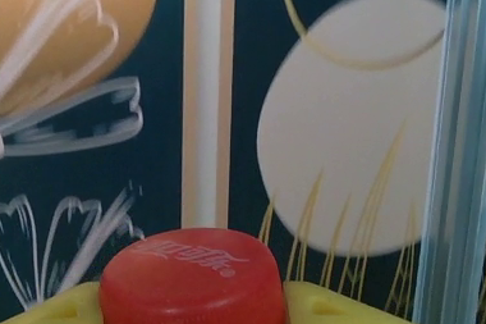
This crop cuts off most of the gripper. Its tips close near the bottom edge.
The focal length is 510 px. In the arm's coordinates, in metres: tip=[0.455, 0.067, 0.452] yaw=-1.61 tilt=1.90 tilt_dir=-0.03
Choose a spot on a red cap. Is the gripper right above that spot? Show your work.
Red cap: pixel (192, 302)
Spot straight below the gripper: (196, 315)
Offset right in the image ≈ -0.001 m
Offset up in the image ≈ -0.019 m (measured in the arm's xy plane; from this camera angle, the point appears above the landing spot)
Image right, in the arm's axes = (cos(yaw), sin(yaw)) = (cos(-1.61), sin(-1.61)) = (-0.039, -0.999)
Image up, in the arm's axes = (-sin(yaw), cos(yaw)) = (0.999, -0.039)
Move = offset right × image right + offset up × image up = -0.001 × (-0.039, -0.999) + (-0.019) × (0.999, -0.039) = (-0.019, 0.002) m
Goal = tip + move = (0.455, 0.067) + (-0.019, 0.002) = (0.436, 0.069) m
Distance to move = √((-0.019)² + 0.002²) = 0.019 m
Lined up (within 0.02 m)? 0.019 < 0.02, so yes
